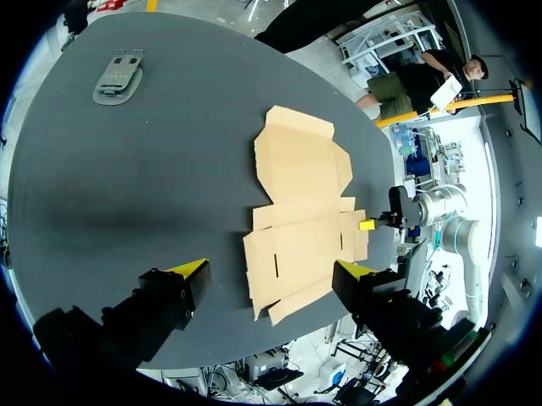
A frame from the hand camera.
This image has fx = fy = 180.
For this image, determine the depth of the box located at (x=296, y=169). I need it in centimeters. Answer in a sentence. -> Its depth is about 32.7 cm.
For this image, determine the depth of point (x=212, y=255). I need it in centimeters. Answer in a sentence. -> Its depth is about 23.6 cm.
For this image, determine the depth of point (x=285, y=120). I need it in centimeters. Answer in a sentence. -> Its depth is about 31.8 cm.
